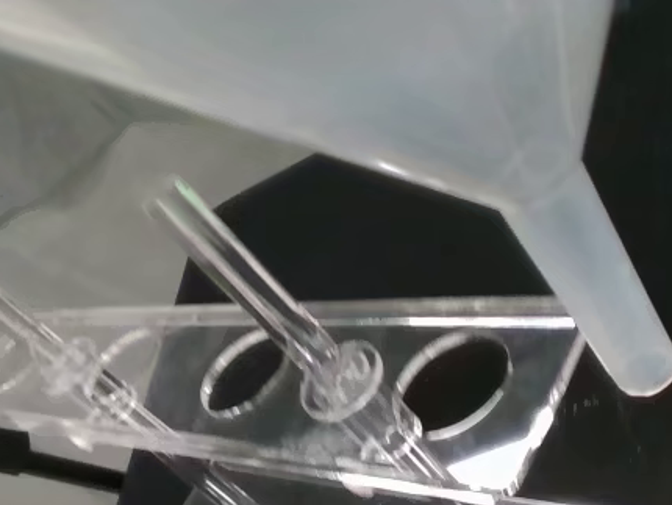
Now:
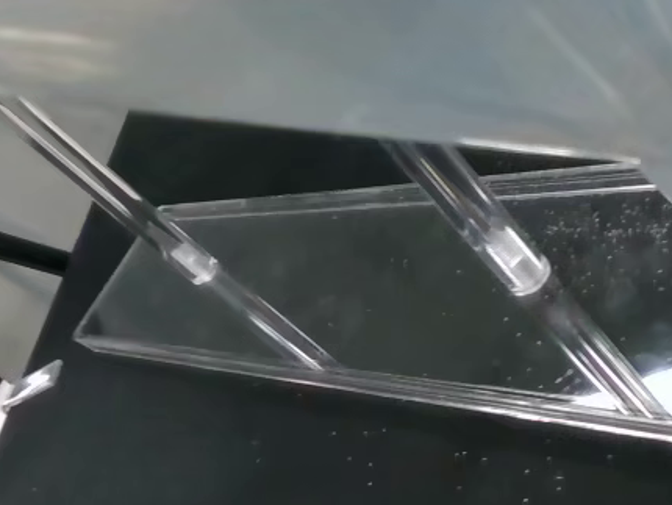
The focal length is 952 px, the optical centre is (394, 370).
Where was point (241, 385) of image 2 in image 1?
out of view
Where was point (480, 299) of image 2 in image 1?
out of view
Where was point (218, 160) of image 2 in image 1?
hidden
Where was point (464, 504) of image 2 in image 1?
out of view
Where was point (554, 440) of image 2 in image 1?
out of view
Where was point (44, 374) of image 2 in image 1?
out of view
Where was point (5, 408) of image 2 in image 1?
out of view
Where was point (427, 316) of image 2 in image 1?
out of view
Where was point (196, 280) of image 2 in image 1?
out of view
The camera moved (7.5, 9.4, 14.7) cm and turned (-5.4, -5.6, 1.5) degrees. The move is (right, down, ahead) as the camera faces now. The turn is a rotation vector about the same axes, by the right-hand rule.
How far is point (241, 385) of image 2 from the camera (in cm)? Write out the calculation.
In image 1: out of view, so can't triangulate
Depth by eye ≈ 41.0 cm
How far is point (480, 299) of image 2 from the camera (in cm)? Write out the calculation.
In image 1: out of view, so can't triangulate
Depth by eye ≈ 33.6 cm
